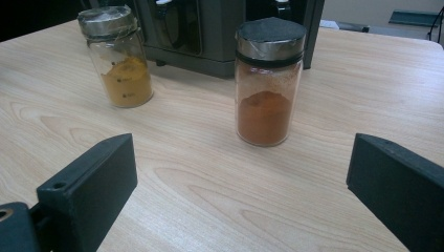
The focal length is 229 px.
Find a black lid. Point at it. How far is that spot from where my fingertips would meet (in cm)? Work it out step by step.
Where the fingertips would meet: at (239, 139), depth: about 11.2 cm
Black lid: at (271, 40), depth: about 19.0 cm
Ahead = object depth - fingertip depth = 19.0 - 11.2 = 7.8 cm
Right of the fingertips: about 3.2 cm
Down from the fingertips: about -7.8 cm
Straight-line distance = sqrt(ahead^2 + right^2 + down^2) = sqrt(7.8^2 + 3.2^2 + (-7.8)^2) = 11.5 cm
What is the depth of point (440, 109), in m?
0.300
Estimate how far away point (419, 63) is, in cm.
39.2
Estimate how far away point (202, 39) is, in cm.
35.3
